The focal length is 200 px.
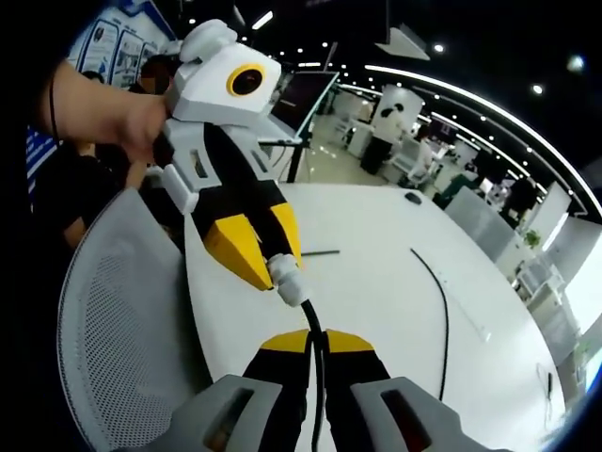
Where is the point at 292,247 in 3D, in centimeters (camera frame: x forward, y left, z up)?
(12.3, 1.1, -0.8)

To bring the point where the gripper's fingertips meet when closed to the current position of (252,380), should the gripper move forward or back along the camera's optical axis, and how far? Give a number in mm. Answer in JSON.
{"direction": "back", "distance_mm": 73}

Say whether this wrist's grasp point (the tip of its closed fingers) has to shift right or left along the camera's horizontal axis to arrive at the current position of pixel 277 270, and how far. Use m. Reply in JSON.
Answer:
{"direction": "left", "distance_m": 0.022}

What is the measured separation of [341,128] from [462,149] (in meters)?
3.576

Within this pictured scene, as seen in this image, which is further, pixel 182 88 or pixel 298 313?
pixel 298 313

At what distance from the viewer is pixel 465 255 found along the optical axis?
0.645 meters

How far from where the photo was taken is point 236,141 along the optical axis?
13.6cm

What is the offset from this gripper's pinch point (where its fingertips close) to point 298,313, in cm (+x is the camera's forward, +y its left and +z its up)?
(18.1, 2.2, -6.6)

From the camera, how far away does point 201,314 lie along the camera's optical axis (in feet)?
0.828

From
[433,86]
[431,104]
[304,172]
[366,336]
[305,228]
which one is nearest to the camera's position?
[366,336]

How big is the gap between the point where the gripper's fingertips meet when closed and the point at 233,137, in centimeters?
15.2

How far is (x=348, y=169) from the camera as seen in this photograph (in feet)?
11.039

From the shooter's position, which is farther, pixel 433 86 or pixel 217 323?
pixel 433 86

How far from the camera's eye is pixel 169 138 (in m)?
0.092

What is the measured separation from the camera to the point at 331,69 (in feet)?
14.176

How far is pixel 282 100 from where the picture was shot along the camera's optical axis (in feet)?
2.094

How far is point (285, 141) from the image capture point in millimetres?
516

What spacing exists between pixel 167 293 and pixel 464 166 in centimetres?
638.0

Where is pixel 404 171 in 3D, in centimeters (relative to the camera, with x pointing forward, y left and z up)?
(260.0, -140.0, 92.1)

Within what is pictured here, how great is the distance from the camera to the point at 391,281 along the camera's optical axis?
42.2 centimetres

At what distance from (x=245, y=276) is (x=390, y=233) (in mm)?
555

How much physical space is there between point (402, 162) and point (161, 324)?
3.165m

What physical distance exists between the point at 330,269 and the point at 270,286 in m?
0.302

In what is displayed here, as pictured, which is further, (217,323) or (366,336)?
(366,336)

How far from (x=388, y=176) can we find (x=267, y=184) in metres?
3.582

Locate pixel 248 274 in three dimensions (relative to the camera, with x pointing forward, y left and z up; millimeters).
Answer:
(106, 34, -22)

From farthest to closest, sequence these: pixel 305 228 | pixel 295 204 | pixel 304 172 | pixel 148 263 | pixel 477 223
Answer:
pixel 304 172 > pixel 477 223 > pixel 295 204 > pixel 305 228 > pixel 148 263
